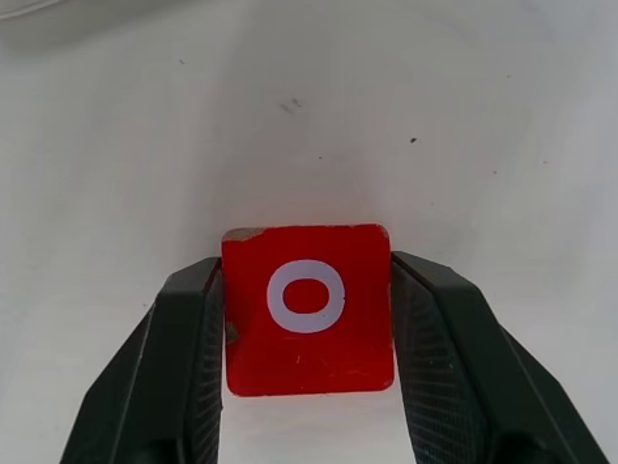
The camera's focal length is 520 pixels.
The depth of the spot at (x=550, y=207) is 5 in.
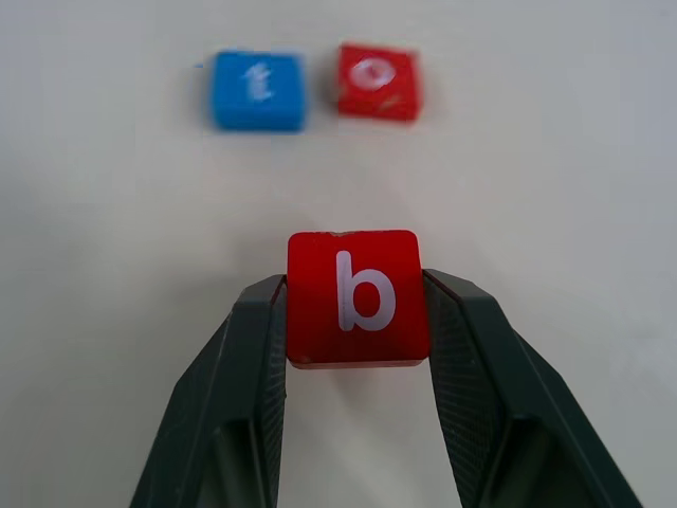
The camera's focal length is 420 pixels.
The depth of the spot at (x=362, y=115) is 7 in.
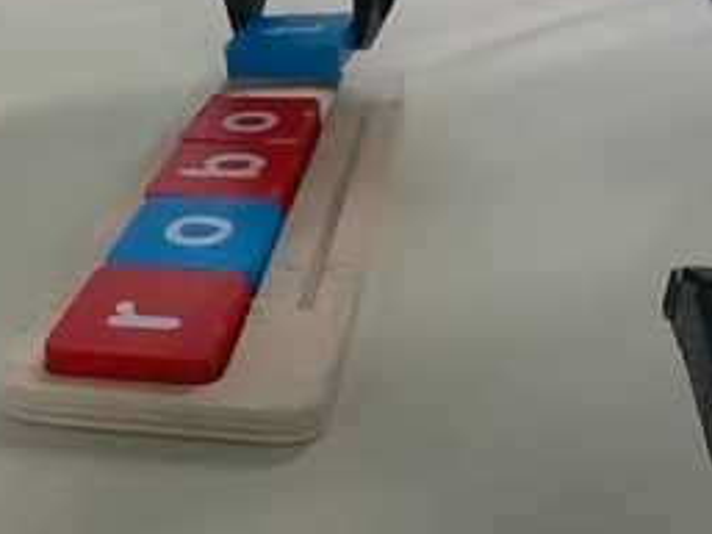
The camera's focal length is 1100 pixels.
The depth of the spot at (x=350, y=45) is 13 in.
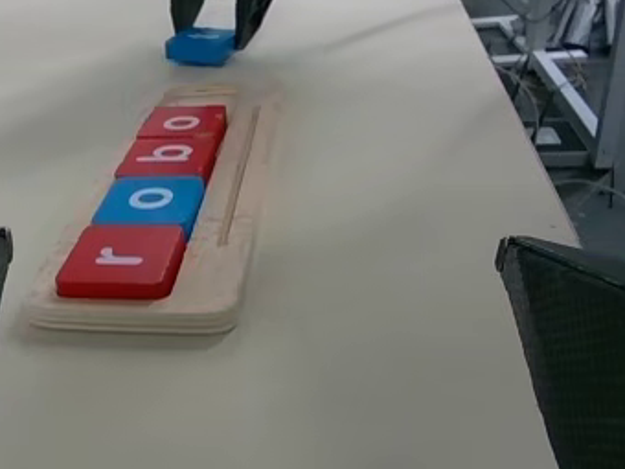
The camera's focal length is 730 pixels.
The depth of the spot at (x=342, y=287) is 8 in.
